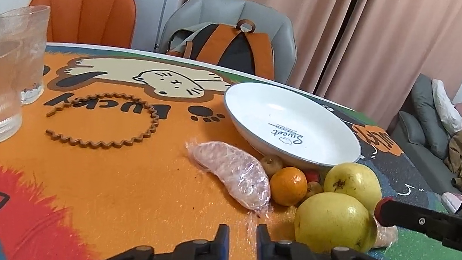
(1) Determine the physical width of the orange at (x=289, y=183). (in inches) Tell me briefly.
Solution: Width-wise, the orange at (x=289, y=183) comes in at 1.4 in.
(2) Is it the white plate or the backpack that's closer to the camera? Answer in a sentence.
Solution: Of the white plate and the backpack, the camera is closer to the white plate.
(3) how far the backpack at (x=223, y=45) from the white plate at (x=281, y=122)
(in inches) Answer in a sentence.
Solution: As the crow flies, the backpack at (x=223, y=45) to the white plate at (x=281, y=122) is 19.2 in.
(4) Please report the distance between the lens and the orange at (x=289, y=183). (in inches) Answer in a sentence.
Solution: Measured from the camera, the orange at (x=289, y=183) is 9.6 in away.
